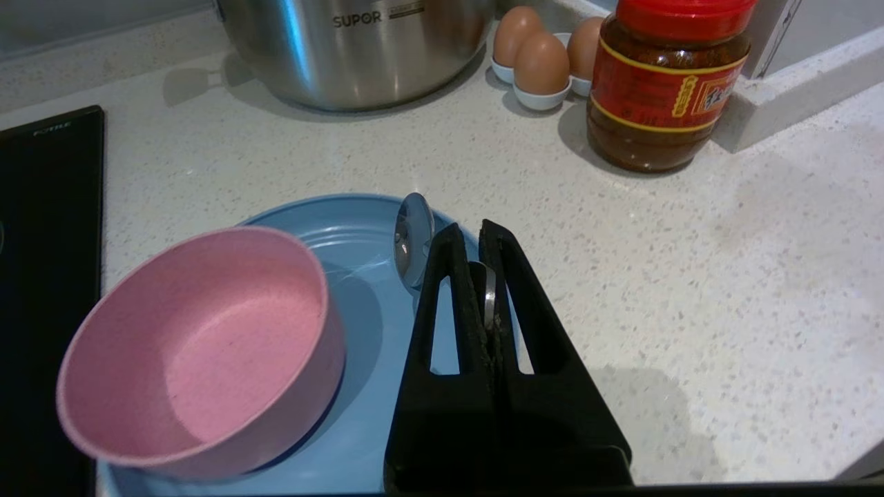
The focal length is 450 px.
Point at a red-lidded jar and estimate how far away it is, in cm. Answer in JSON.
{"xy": [666, 83], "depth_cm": 26.3}
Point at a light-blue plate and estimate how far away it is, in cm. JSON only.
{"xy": [366, 235], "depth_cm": 29.0}
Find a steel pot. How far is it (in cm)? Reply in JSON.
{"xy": [352, 48], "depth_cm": 33.6}
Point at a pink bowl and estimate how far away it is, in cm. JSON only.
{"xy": [200, 338], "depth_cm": 24.7}
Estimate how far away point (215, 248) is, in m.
0.23
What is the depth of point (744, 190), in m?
0.30
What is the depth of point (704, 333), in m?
0.24
